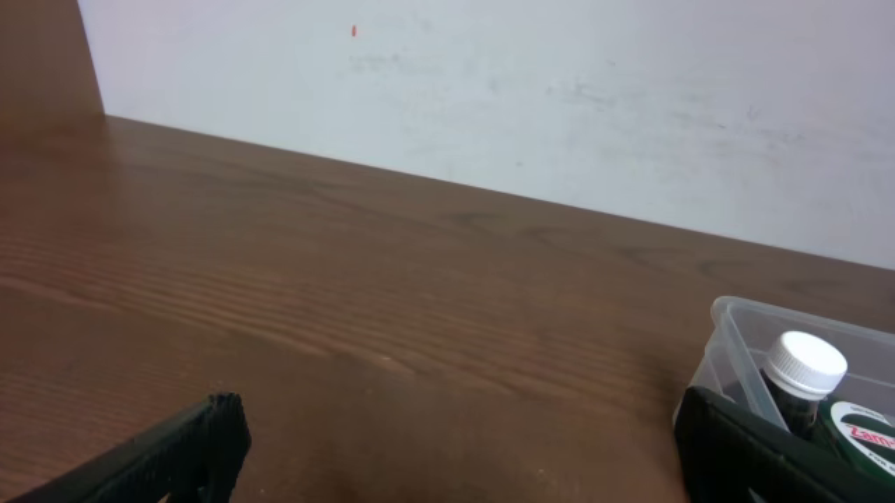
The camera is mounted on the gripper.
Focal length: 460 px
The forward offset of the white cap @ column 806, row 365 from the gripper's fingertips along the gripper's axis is 10.2 centimeters.
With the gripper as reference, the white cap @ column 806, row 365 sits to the right.
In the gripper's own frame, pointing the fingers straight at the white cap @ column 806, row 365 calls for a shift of 17.3 centimeters right and 7.3 centimeters down.
